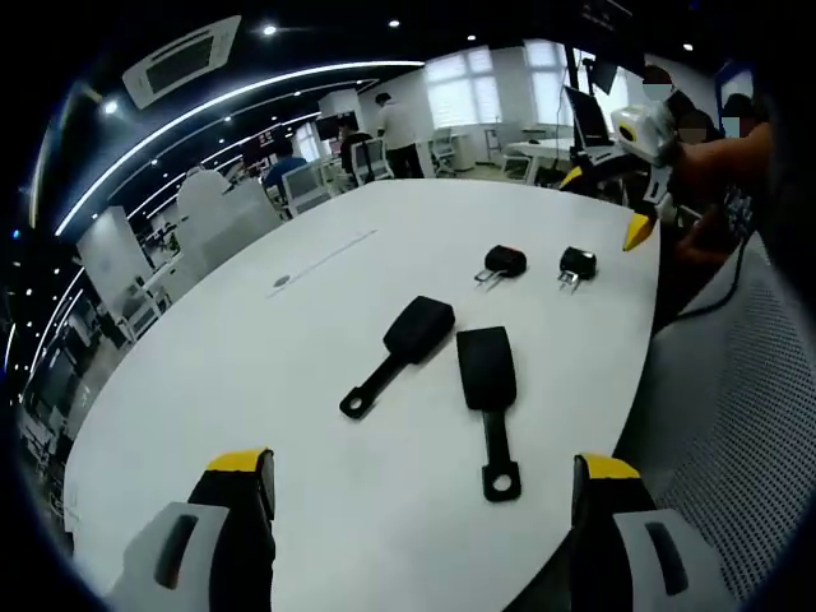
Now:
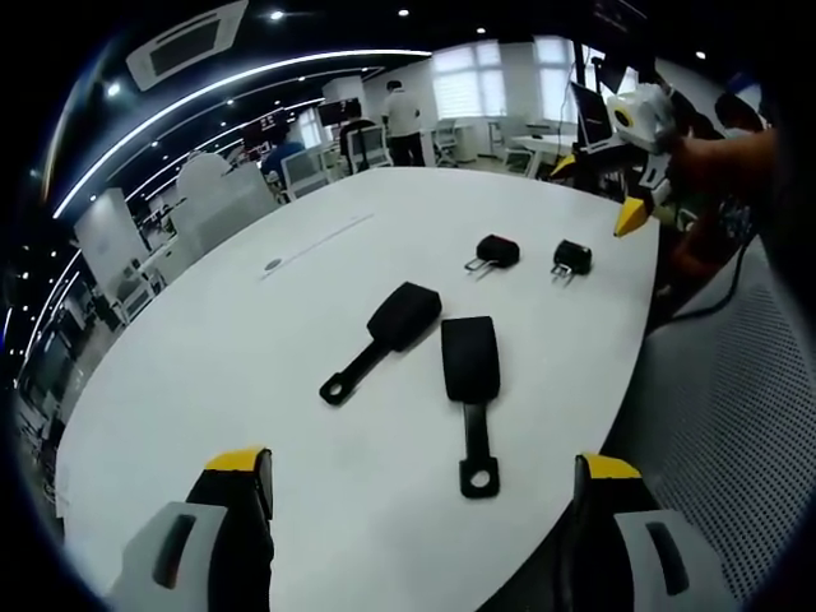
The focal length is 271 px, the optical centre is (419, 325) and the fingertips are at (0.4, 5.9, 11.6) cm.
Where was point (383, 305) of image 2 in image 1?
[397, 319]
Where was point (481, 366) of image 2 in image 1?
[497, 375]
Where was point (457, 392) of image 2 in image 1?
[475, 400]
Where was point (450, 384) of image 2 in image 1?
[469, 393]
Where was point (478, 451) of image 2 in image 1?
[499, 457]
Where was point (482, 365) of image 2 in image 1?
[499, 374]
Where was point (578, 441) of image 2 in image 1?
[592, 442]
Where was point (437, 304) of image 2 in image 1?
[451, 316]
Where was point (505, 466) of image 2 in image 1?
[525, 469]
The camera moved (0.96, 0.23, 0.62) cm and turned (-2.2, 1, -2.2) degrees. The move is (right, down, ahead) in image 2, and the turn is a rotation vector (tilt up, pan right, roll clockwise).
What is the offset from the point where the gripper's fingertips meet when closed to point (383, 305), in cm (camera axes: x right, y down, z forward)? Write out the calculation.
Match in image 1: (397, 319)
Lens distortion: small
Corrected for the turn = (397, 319) rotated by (2.2, -1, 2.2) degrees = (393, 308)
Shift in x = 393 - 383 = 10 px
Pixels from centre = 393 - 419 = -26 px
Depth = (focal length * move right - pixels from centre * move ahead) / shift = (271 * 0.96 - (-26) * 0.62) / 10 = (260.16 - (-16.12)) / 10 = 276.28 / 10 = 27.6 cm
Right of the camera = (x - centre x) * depth / focal length = (383 - 419) * 27.6 / 271 = -3.7 cm
Down from the camera = (y - centre y) * depth / focal length = (305 - 325) * 27.6 / 271 = -2.0 cm
Offset = (right, down, depth) - fingertips = (-3.7, -2.0, 27.6) - (0.4, 5.9, 11.6) = (-4.1, -7.9, 16.0) cm
If I closed now, would that point be between the fingertips? no
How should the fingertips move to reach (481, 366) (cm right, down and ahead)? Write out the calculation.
Match in image 1: (497, 375)
Lens distortion: small
Corrected for the turn = (497, 375) rotated by (2.2, -1, 2.2) degrees = (490, 367)
Shift in x = 490 - 481 = 9 px, too small to triangulate
Estimated depth ~ 20.6 cm
Right of the camera = (x - centre x) * depth / focal length = (481 - 419) * 20.6 / 271 = 4.7 cm
Down from the camera = (y - centre y) * depth / focal length = (366 - 325) * 20.6 / 271 = 3.1 cm
Offset = (right, down, depth) - fingertips = (4.7, 3.1, 20.6) - (0.4, 5.9, 11.6) = (4.3, -2.8, 9.0) cm
If I closed now, would that point be between the fingertips? no
